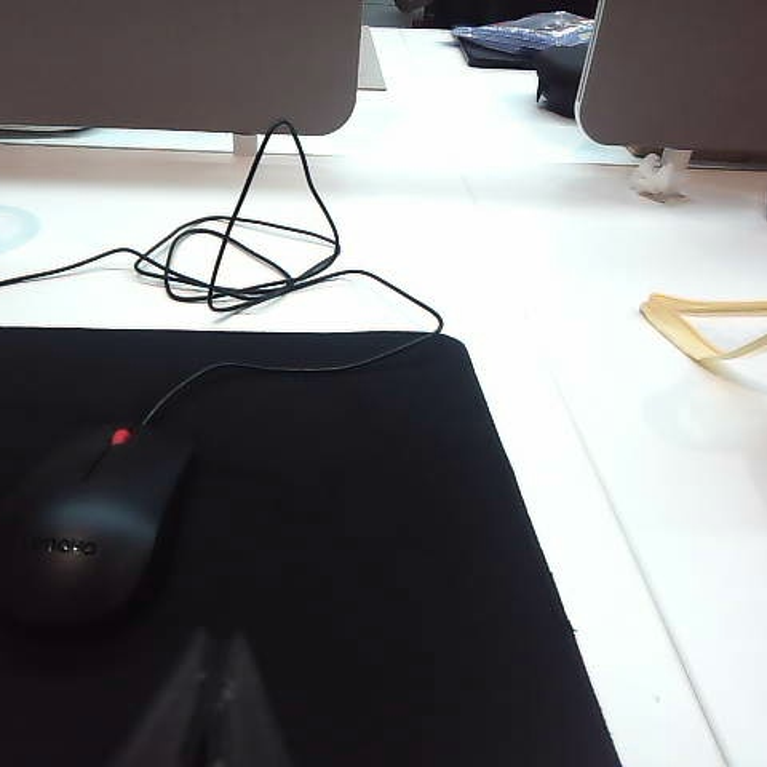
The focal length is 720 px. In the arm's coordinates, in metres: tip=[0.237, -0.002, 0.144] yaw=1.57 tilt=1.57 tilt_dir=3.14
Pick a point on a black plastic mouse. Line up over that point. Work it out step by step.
Black plastic mouse: at (88, 524)
Where the gripper would land: below the image
Error right in the image ~ -0.059 m
Error up in the image ~ 0.124 m
Image right, in the arm's axes = (cos(yaw), sin(yaw)) = (cos(1.57), sin(1.57)) = (0.001, 1.000)
Image up, in the arm's axes = (-sin(yaw), cos(yaw)) = (-1.000, 0.001)
Move = error right * image right + error up * image up = -0.059 * (0.001, 1.000) + 0.124 * (-1.000, 0.001) = (-0.124, -0.059) m
Target = tip + move = (0.237, -0.002) + (-0.124, -0.059) = (0.113, -0.061) m
Distance to move = sqrt((-0.124)**2 + (-0.059)**2) = 0.137 m
Lined up before the move (within 0.02 m)? 0.137 >= 0.02, so no
